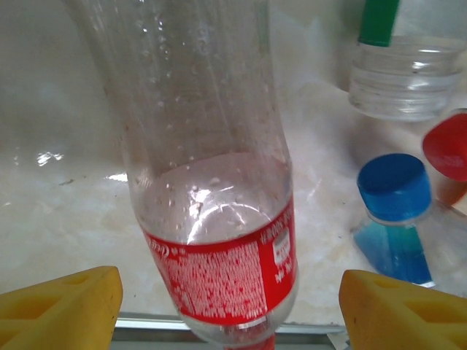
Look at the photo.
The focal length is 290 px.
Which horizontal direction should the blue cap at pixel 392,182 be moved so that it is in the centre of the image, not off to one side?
left
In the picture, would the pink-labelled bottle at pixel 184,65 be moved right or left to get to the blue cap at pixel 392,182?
right
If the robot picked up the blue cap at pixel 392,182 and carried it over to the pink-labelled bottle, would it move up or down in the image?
up
